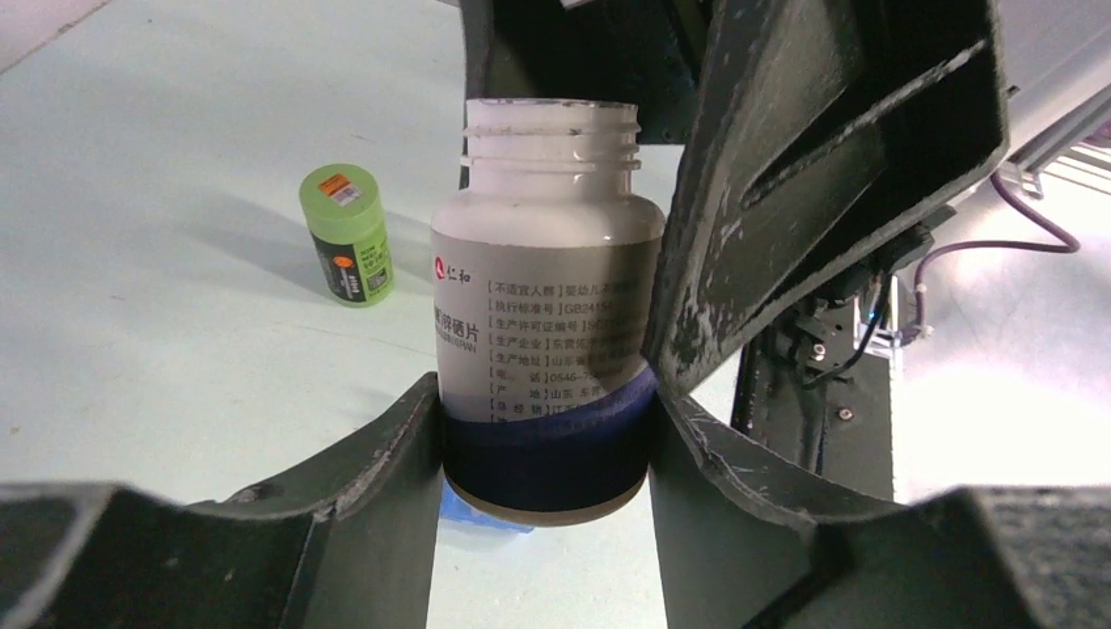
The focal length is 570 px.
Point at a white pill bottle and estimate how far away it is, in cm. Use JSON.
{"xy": [545, 235], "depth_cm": 10.0}
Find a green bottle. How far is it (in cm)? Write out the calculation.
Position in the image: (341, 202)
Edges: (315, 242), (384, 228)
Size in the image = sqrt((384 - 315)**2 + (242 - 228)**2) = 70 px
True size ~ 4.5 cm
Depth = focal length * true size / size in the image = 570 * 4.5 / 70 = 36.6 cm
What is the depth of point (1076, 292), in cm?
57.7
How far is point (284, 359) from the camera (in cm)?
40.8
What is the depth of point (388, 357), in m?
0.423
